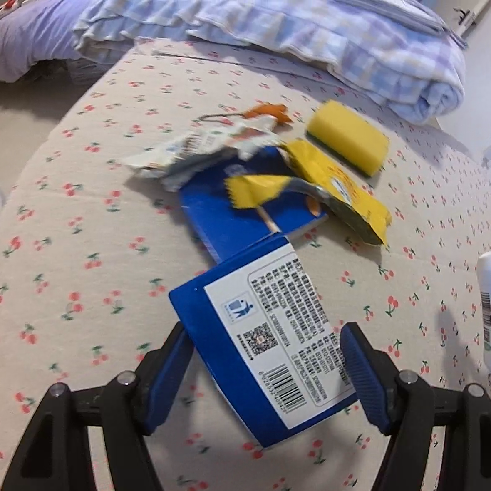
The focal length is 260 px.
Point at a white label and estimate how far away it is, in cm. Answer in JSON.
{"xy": [268, 307], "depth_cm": 10.3}
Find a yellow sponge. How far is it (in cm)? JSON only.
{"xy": [338, 126], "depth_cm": 22.1}
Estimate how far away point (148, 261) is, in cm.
14.9
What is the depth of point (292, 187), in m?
0.159
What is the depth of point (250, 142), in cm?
14.0
